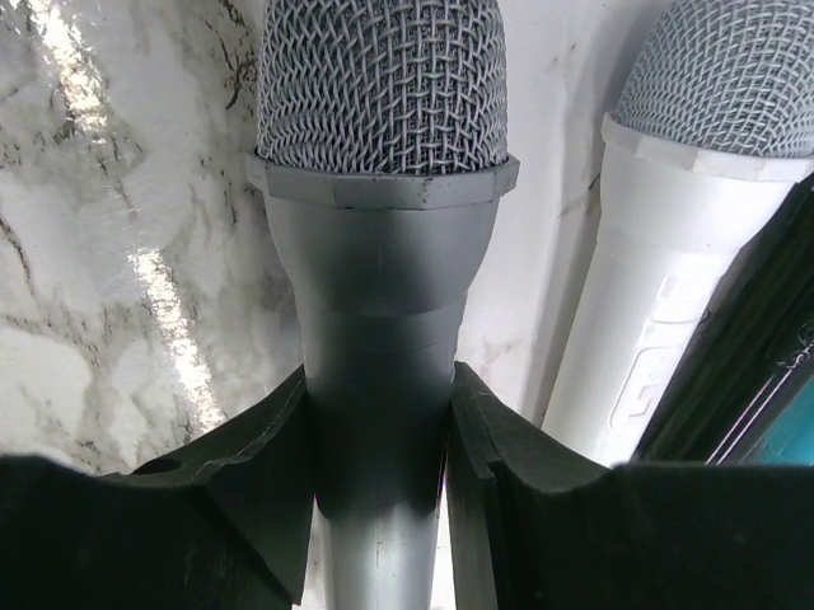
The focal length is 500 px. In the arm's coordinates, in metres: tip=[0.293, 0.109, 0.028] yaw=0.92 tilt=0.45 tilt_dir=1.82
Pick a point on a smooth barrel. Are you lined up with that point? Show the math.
Smooth barrel: at (682, 206)
Going straight down, the gripper lands at: (389, 373)
Gap right in the image ≈ 0.066 m
Gap up in the image ≈ 0.053 m
Image right, in the arm's axes = (cos(yaw), sin(yaw)) = (cos(0.92), sin(0.92)) = (0.606, 0.796)
Image up, in the arm's axes = (-sin(yaw), cos(yaw)) = (-0.796, 0.606)
Move = gap right × image right + gap up × image up = 0.066 × (0.606, 0.796) + 0.053 × (-0.796, 0.606) = (-0.002, 0.085) m
Target = tip + move = (0.293, 0.109) + (-0.002, 0.085) = (0.291, 0.194) m
Distance to move = √((-0.002)² + 0.085²) = 0.085 m
Lined up (within 0.02 m)? 0.085 ≥ 0.02, so no
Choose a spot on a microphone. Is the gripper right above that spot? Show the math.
Microphone: at (707, 134)
Going straight down, the gripper lands at: (389, 373)
Gap right in the image ≈ 0.066 m
Gap up in the image ≈ 0.070 m
Image right, in the arm's axes = (cos(yaw), sin(yaw)) = (cos(0.92), sin(0.92)) = (0.606, 0.796)
Image up, in the arm's axes = (-sin(yaw), cos(yaw)) = (-0.796, 0.606)
Move = gap right × image right + gap up × image up = 0.066 × (0.606, 0.796) + 0.070 × (-0.796, 0.606) = (-0.016, 0.095) m
Target = tip + move = (0.293, 0.109) + (-0.016, 0.095) = (0.277, 0.204) m
Distance to move = √((-0.016)² + 0.095²) = 0.096 m
Lined up (within 0.02 m)? 0.096 ≥ 0.02, so no
